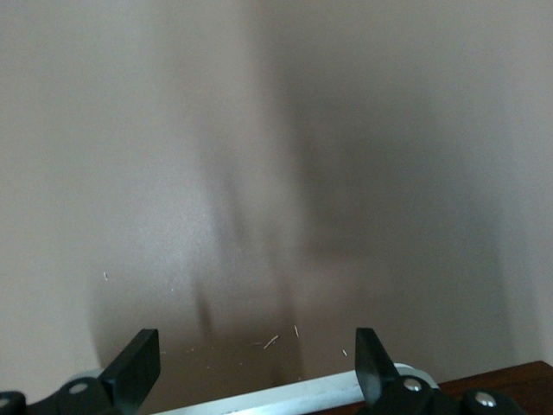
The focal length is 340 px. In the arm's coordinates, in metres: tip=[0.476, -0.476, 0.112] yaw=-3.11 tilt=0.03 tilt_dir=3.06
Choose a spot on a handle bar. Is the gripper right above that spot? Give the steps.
Handle bar: at (285, 397)
Going straight down, the gripper lands at: (262, 271)
Error right in the picture ≈ 0.013 m
Error up in the picture ≈ -0.015 m
Picture right, in the arm's axes = (cos(yaw), sin(yaw)) = (cos(-3.11), sin(-3.11)) = (-1.000, -0.032)
Picture up, in the arm's axes = (-sin(yaw), cos(yaw)) = (0.032, -1.000)
Move = error right * picture right + error up * picture up = 0.013 * (-1.000, -0.032) + (-0.015) * (0.032, -1.000) = (-0.013, 0.015) m
Target = tip + move = (0.476, -0.476) + (-0.013, 0.015) = (0.463, -0.461) m
Length of the move = sqrt((-0.013)^2 + 0.015^2) = 0.01985 m
Lined up (within 0.02 m)? 0.01985 < 0.02, so yes
